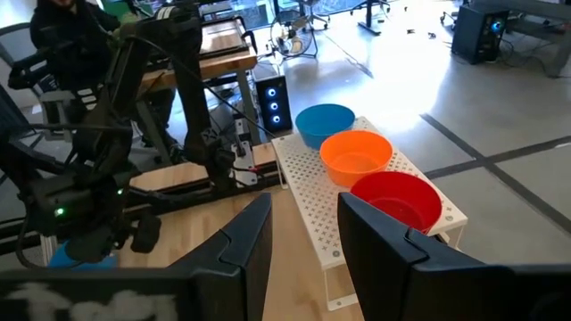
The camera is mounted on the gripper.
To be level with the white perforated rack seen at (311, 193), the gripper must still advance 339 millimeters.
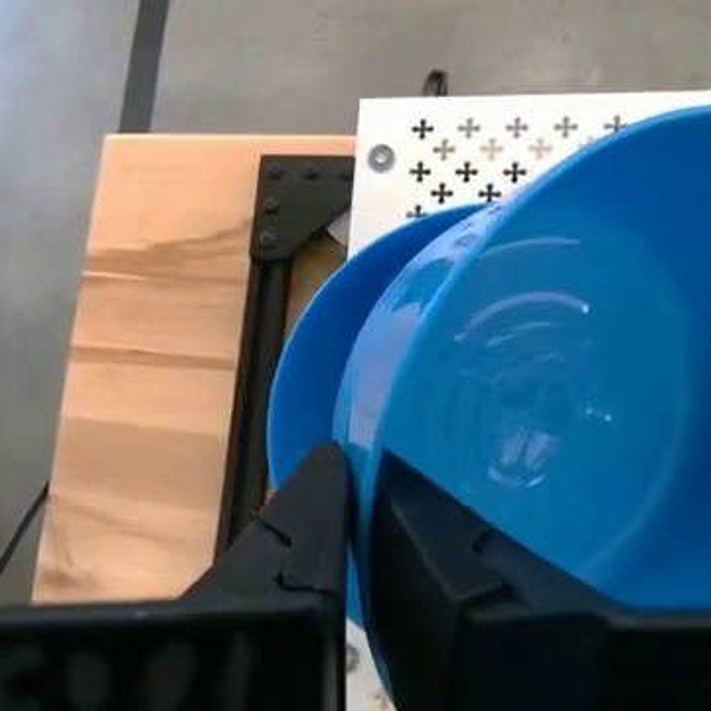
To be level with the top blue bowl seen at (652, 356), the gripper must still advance 42 millimeters.
